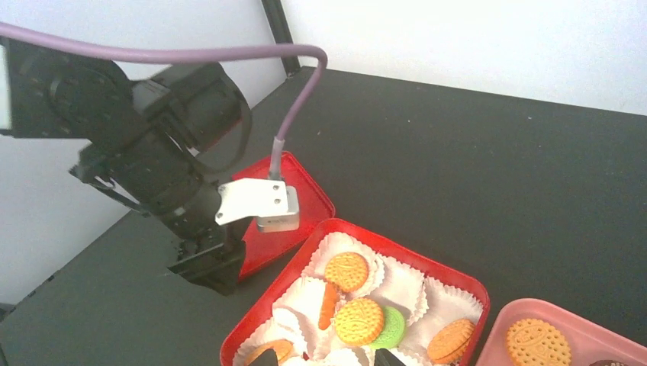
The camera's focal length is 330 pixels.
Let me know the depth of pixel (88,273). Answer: 19.0 in from the camera.
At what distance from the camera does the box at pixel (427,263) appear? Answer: I'd estimate 12.4 in.
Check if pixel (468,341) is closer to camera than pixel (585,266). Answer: yes
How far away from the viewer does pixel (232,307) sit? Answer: 15.2 in from the camera.
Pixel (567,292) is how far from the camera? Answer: Maybe 12.2 in.
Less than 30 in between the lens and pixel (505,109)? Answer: yes
